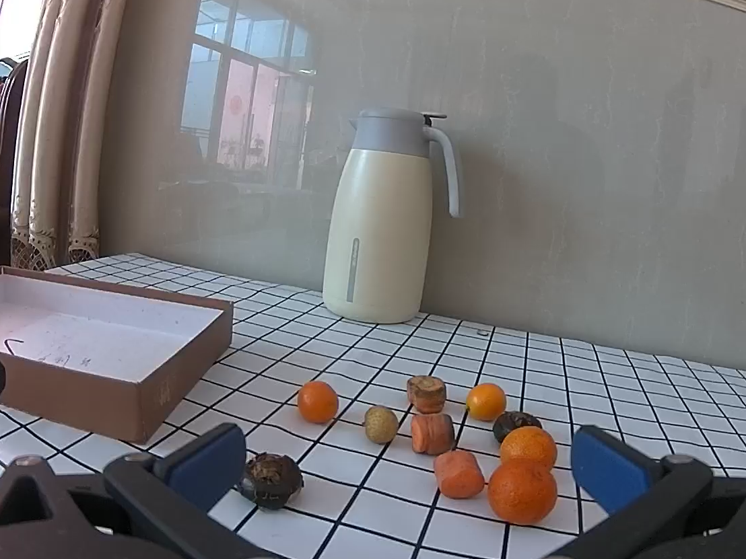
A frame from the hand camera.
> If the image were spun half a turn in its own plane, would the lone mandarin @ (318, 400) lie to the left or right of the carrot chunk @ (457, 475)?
right
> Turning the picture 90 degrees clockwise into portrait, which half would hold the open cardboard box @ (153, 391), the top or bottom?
top
